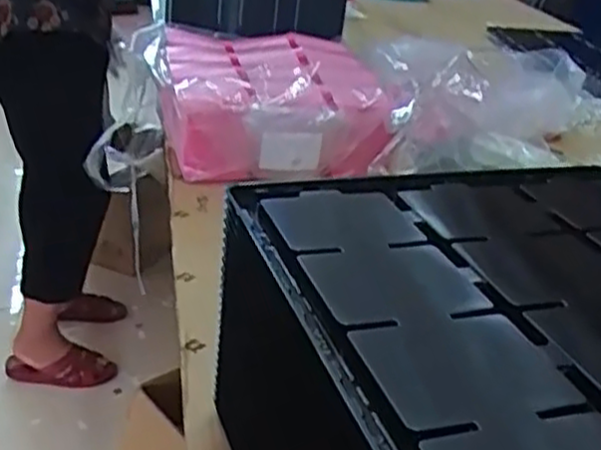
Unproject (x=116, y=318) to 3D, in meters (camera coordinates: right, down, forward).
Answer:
(-0.485, 0.245, 1.975)

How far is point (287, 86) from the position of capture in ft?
3.455

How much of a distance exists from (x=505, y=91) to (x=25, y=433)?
47.08 inches

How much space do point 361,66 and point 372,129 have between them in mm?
136

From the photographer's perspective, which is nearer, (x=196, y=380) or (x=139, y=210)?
(x=196, y=380)

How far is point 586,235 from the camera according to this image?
521mm

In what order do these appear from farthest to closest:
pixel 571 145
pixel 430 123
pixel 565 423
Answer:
pixel 571 145 → pixel 430 123 → pixel 565 423

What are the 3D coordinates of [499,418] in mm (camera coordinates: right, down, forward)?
(89, 86, 337)

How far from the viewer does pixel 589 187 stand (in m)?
0.610

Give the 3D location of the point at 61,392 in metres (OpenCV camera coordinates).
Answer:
(-0.550, 0.386, 1.724)

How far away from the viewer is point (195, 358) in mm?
692

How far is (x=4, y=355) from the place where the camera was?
1.739 metres

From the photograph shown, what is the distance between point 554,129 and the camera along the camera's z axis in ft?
4.372

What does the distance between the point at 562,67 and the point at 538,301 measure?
1.228 m

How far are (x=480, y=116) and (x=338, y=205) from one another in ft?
2.339

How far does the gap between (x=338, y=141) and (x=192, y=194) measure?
0.712ft

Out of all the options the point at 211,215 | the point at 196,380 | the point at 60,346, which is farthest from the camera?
the point at 60,346

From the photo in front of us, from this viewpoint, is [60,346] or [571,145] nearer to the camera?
[571,145]

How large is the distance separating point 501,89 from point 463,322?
94.5cm

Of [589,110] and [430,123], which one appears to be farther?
[589,110]

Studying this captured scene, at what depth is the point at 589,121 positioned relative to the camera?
1.322 m

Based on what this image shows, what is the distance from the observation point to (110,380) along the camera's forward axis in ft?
5.820

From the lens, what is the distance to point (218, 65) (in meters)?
1.241
